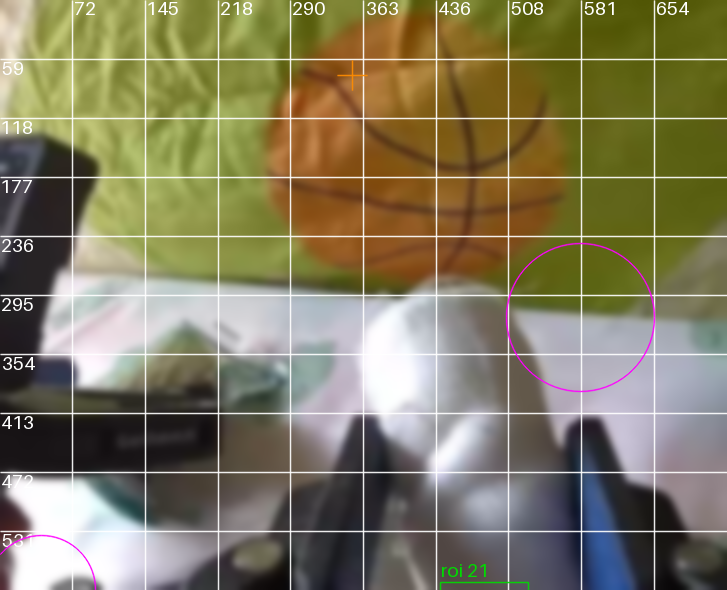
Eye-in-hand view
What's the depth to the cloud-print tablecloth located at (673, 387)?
9.5 inches
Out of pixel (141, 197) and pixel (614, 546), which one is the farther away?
pixel (141, 197)
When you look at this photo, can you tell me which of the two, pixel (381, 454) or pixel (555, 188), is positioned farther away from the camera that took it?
pixel (555, 188)
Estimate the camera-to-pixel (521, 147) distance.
10.3 inches
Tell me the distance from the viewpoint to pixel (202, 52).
11.5 inches
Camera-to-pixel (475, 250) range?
12.2 inches
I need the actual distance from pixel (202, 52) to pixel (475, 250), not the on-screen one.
6.7 inches
